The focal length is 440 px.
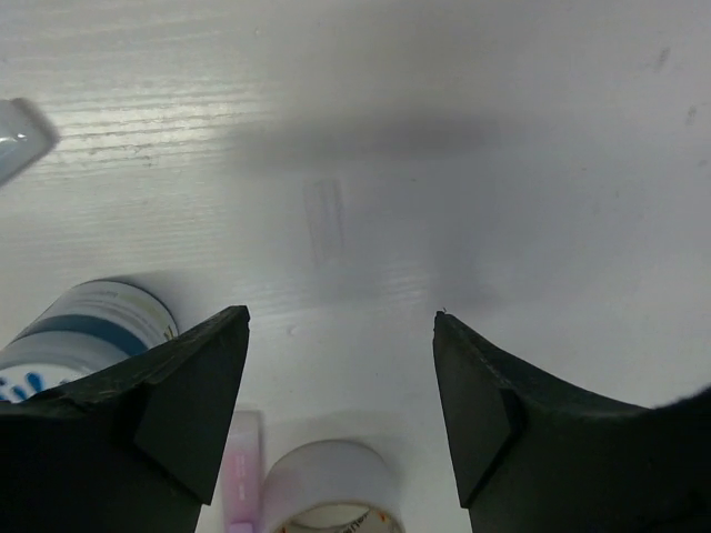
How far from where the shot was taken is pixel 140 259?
0.700 ft

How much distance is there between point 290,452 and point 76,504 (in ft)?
0.73

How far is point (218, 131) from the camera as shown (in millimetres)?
196

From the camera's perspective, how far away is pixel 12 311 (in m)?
0.21

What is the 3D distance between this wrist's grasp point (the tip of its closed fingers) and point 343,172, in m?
0.09

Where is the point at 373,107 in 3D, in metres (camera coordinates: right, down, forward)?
(0.008, -0.075, 0.201)

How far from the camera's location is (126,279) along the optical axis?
8.50 inches

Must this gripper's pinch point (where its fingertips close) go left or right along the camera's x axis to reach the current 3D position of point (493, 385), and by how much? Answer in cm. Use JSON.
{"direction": "right", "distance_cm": 3.2}

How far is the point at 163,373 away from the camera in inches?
3.46

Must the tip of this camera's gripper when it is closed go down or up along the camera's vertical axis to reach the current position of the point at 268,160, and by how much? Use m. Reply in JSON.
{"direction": "up", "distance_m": 0.068}

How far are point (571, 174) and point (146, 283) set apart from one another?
8.86 inches

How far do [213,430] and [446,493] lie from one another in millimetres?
242

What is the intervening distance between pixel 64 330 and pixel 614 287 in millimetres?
281

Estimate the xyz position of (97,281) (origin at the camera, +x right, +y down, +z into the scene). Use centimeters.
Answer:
(-12.7, 0.5, 21.3)

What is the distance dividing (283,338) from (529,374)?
0.17 m

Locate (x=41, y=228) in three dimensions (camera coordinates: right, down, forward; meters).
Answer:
(-0.147, -0.020, 0.202)

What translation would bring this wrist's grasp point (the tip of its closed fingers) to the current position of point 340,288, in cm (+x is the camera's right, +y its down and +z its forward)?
(-0.2, -0.7, 8.4)

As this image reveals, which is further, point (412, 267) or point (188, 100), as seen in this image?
point (412, 267)

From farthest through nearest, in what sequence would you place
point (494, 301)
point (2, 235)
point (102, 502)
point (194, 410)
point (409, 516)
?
point (409, 516), point (494, 301), point (2, 235), point (194, 410), point (102, 502)

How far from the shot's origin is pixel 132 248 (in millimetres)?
211

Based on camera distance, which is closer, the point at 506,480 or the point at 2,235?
the point at 506,480

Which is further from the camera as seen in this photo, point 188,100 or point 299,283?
point 299,283

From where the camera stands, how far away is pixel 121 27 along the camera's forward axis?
176mm

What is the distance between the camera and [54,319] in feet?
0.57

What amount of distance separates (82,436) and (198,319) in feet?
0.57

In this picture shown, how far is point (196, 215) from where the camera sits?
0.685ft

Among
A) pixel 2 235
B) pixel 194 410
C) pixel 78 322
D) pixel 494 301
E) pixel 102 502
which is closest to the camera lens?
pixel 102 502
